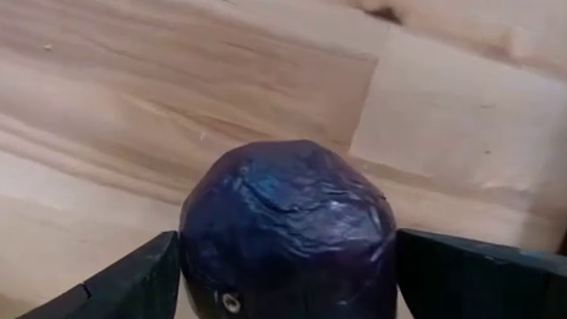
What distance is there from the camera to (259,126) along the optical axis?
5.45 inches

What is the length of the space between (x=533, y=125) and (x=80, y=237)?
0.543ft

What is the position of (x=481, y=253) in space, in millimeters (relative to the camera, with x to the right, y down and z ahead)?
(37, 18, 78)

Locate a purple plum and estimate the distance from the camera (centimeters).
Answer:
(289, 258), 8.8 centimeters

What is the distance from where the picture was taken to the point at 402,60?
0.14 metres

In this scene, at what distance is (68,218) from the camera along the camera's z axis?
134 millimetres

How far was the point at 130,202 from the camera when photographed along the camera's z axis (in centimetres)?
13.6

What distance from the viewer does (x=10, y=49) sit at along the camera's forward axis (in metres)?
0.12

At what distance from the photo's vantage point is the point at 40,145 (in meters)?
0.13

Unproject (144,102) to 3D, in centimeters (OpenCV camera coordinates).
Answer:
(-4.7, -1.9, 13.2)

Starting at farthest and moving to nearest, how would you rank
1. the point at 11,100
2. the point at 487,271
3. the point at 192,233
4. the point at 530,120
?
the point at 530,120
the point at 11,100
the point at 192,233
the point at 487,271

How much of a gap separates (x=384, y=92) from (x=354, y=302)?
7.8 centimetres

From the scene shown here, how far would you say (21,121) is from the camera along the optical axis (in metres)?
0.13

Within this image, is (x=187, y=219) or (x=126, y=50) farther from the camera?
(x=126, y=50)

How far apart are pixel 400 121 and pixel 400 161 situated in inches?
0.55

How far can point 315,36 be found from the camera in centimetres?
13.7

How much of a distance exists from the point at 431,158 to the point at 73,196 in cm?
12.6

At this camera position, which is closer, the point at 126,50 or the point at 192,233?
the point at 192,233
